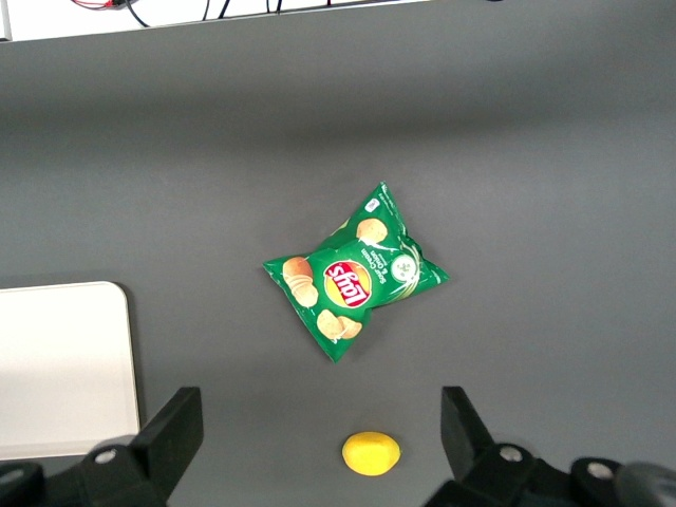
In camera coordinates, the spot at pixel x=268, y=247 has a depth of 23.3 inches.
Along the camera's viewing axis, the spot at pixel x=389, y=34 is 22.3 inches out.
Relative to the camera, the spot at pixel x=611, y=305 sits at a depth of 22.8 inches.
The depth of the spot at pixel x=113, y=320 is 23.9 inches.
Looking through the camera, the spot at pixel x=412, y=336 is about 23.2 inches away.
